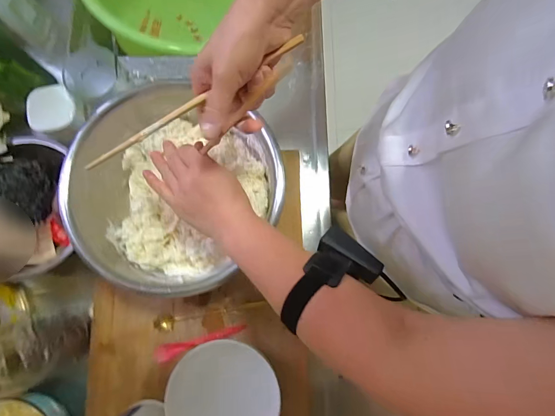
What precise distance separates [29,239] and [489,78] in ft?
1.947

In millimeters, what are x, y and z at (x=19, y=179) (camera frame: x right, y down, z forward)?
(-378, -42, 483)

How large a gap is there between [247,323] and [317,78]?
17.30 inches

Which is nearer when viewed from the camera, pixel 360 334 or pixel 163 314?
pixel 360 334

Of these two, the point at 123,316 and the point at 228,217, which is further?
the point at 123,316

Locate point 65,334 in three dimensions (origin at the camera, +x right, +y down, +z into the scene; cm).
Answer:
(-29.5, 17.7, 46.0)

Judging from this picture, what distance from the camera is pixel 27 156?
20.08 inches

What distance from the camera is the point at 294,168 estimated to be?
56.0 centimetres

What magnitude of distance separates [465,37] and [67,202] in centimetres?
47.4

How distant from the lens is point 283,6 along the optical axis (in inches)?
10.67

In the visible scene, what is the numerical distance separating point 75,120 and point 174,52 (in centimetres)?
22.4

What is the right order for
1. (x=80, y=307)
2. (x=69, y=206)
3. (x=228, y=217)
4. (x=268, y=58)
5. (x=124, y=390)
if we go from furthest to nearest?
(x=80, y=307) → (x=124, y=390) → (x=69, y=206) → (x=228, y=217) → (x=268, y=58)

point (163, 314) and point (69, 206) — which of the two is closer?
point (69, 206)

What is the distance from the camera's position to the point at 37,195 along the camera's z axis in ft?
1.646

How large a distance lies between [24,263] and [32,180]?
12.6 cm

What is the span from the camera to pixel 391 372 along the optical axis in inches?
9.50

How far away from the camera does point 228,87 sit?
0.285 metres

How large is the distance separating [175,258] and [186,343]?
0.132m

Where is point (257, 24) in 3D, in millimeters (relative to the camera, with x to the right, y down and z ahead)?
(-16, -149, 267)

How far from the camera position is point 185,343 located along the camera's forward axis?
499mm

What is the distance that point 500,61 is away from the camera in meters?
0.207

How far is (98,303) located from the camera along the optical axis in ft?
1.690

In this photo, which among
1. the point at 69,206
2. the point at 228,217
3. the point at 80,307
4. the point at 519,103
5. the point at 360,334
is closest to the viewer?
the point at 519,103
